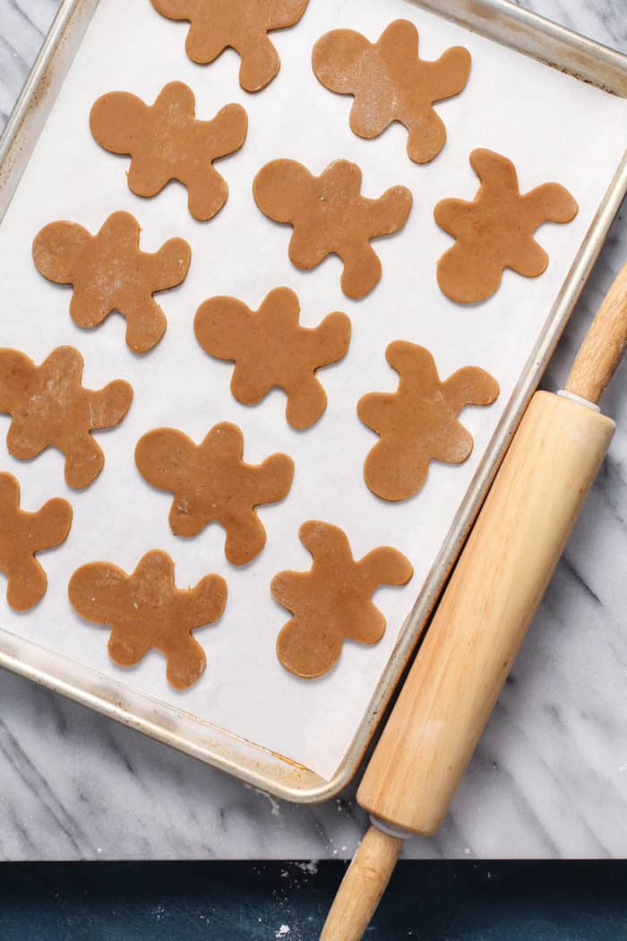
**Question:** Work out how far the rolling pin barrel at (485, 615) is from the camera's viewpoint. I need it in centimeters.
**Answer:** 68.1 cm

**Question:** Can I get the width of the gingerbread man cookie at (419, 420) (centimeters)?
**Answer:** 6.6 cm

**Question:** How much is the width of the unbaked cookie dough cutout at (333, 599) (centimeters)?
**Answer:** 6.7 cm

